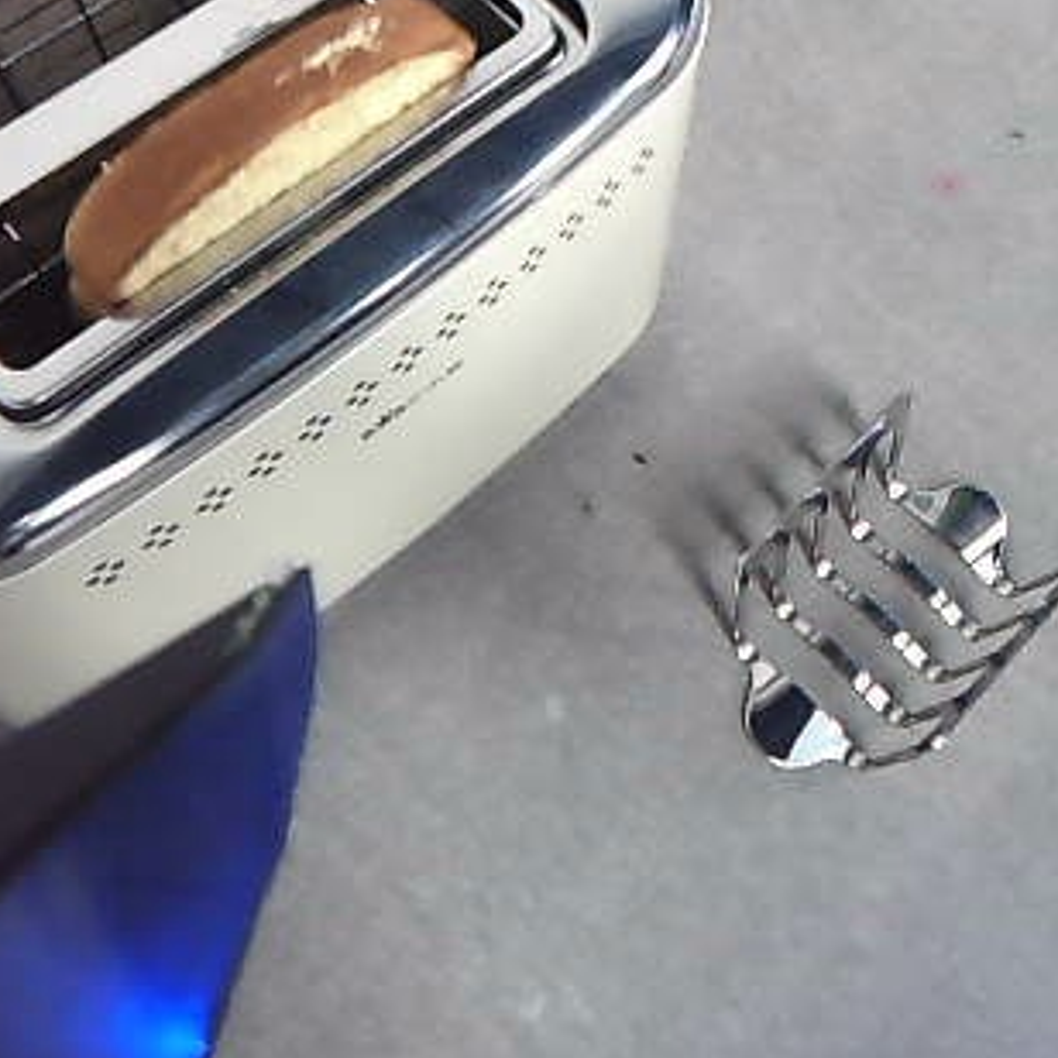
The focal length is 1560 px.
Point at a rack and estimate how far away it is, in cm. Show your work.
Location: (884, 589)
Endpoints: (756, 747), (979, 490)
Apparent size = √((979 − 756)² + (747 − 490)²) = 340 px
Physical size ≈ 11.5 cm
Distance = focal length × physical size ÷ apparent size = 1560 × 11.5 ÷ 340 = 52.8 cm
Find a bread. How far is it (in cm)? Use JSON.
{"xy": [276, 149], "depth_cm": 33.3}
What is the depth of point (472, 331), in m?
0.39
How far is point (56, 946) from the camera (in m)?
0.09
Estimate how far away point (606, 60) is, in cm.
37.5
